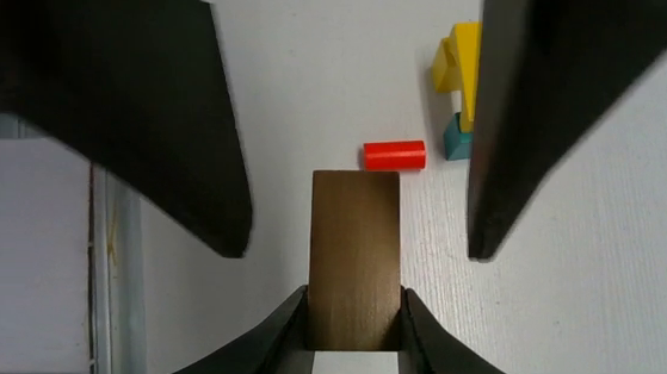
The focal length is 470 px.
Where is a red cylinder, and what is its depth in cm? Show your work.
Position in the image: (393, 155)
Edges: (364, 156), (425, 155)
Apparent size = sqrt((425 - 364)^2 + (156 - 155)^2) = 61 px
Real size: about 5.0 cm
Depth = focal length * real size / apparent size = 470 * 5.0 / 61 = 38.5 cm
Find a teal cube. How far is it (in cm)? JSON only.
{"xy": [456, 142], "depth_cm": 36.9}
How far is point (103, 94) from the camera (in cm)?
6.4
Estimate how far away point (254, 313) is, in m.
0.38
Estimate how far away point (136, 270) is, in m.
0.38
